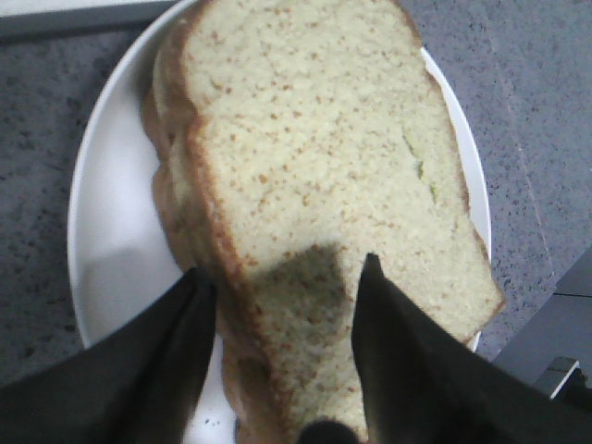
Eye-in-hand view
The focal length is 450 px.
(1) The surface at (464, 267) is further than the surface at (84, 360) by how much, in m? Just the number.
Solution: 0.099
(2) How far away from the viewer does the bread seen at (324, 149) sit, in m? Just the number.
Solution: 0.137
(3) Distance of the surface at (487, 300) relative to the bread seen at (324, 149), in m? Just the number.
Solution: 0.095
